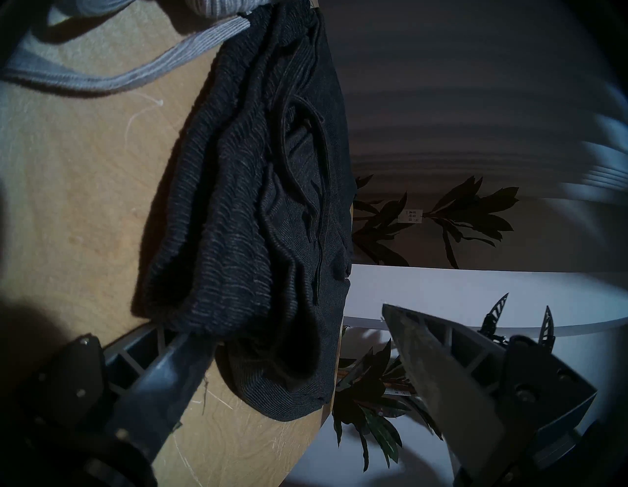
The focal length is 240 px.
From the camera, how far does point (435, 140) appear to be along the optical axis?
107.2cm

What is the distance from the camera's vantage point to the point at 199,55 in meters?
0.094

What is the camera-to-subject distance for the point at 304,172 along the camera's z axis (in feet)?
0.564

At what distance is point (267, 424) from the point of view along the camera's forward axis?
0.625 feet

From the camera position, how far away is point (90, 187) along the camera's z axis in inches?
2.39

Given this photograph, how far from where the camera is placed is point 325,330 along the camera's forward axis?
336 mm

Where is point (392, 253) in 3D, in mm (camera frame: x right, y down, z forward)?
(451, 64, 1270)

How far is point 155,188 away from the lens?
85 mm

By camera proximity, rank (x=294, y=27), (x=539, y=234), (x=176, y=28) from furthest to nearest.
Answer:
(x=539, y=234)
(x=294, y=27)
(x=176, y=28)

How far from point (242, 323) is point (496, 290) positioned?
0.990 meters

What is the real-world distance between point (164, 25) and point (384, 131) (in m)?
1.170

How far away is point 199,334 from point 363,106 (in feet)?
3.655

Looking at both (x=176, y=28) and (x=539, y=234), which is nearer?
(x=176, y=28)

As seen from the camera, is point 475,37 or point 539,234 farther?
point 539,234

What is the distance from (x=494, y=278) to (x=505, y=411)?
3.227ft

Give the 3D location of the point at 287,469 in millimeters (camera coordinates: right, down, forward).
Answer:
(-25, 275, 246)

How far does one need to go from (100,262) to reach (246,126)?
8.3cm

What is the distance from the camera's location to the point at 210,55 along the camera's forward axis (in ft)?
0.339

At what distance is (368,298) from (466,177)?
3.147ft

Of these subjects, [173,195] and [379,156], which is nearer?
[173,195]

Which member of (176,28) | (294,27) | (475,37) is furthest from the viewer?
(475,37)

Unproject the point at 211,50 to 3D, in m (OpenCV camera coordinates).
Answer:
(-0.048, -0.094, 0.103)

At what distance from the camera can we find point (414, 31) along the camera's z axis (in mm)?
660
